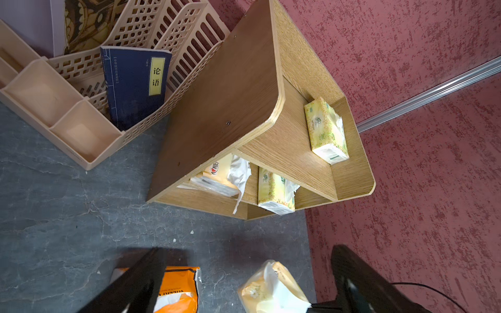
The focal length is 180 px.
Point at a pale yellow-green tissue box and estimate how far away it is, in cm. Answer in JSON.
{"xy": [327, 140], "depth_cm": 36.4}
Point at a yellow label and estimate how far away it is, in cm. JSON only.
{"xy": [157, 61], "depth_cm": 38.8}
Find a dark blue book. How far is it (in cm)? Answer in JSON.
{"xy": [136, 67], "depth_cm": 36.5}
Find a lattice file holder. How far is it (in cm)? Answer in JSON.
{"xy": [53, 91], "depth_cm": 34.1}
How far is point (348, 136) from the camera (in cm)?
43.2
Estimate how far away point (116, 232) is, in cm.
36.3
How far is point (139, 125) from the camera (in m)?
0.406
